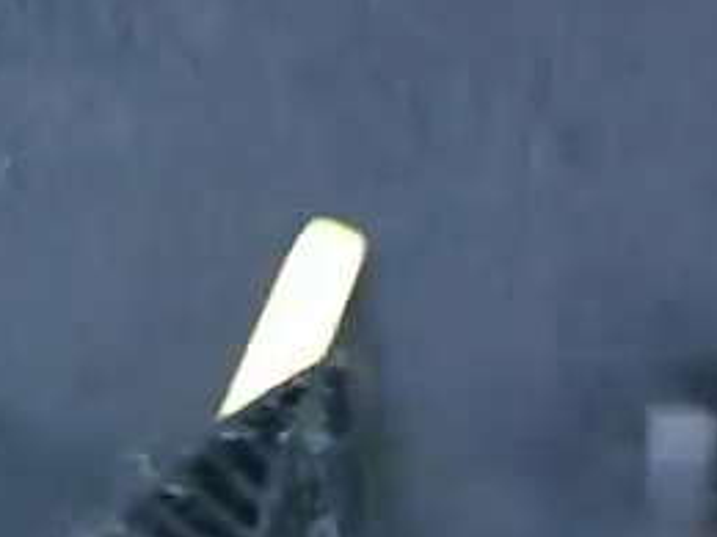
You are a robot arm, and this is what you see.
Given 90 millimetres, is the surface at (34, 494) nearer the camera than that? Answer in JSON. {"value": false}
Given 60 millimetres, is the surface at (710, 92) nearer the camera than that? Answer in JSON. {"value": false}
Given 100 millimetres, is the surface at (1, 6) nearer the camera than that? Answer in JSON. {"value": false}
